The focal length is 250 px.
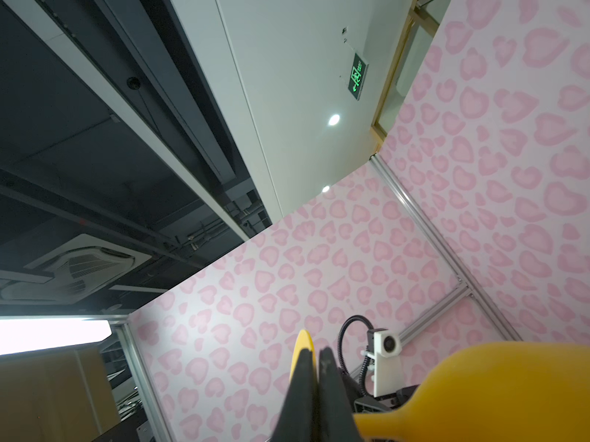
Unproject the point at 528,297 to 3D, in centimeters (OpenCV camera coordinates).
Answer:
(64.9, 20.0, 63.8)

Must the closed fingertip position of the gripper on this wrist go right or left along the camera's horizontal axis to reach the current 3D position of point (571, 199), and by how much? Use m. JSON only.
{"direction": "right", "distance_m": 0.538}

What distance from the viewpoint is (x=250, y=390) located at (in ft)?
2.543

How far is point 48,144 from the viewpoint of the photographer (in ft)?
7.465

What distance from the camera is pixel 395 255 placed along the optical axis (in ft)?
2.850

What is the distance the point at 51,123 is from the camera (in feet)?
7.119

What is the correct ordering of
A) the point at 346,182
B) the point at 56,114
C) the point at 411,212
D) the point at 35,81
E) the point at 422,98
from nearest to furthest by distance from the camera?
the point at 422,98, the point at 411,212, the point at 346,182, the point at 35,81, the point at 56,114

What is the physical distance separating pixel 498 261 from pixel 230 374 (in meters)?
0.870

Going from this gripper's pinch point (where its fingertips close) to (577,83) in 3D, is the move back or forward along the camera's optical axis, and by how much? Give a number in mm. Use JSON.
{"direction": "forward", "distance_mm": 278}

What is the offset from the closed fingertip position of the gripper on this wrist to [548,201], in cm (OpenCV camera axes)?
(53.4, -9.0, 39.4)

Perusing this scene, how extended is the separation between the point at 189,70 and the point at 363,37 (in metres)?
1.412

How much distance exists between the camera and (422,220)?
86.9 centimetres

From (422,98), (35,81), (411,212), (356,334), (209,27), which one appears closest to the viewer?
(422,98)

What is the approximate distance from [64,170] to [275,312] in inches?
109.95

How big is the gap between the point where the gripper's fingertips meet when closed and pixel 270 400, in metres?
0.819

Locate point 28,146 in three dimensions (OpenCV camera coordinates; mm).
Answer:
(-2181, -577, 2212)

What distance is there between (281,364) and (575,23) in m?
0.962

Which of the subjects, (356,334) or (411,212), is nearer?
(356,334)

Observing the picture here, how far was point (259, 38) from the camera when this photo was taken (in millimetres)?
1576

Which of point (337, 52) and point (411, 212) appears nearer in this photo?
point (411, 212)

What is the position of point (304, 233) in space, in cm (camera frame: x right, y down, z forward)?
(3.9, 4.5, 91.6)

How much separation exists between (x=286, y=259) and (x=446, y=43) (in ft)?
2.363

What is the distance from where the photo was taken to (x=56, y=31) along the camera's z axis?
3.592 feet

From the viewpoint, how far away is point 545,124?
0.435m

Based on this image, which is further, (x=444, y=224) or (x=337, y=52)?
(x=337, y=52)

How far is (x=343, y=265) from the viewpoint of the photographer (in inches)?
34.42

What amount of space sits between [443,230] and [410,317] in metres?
0.302
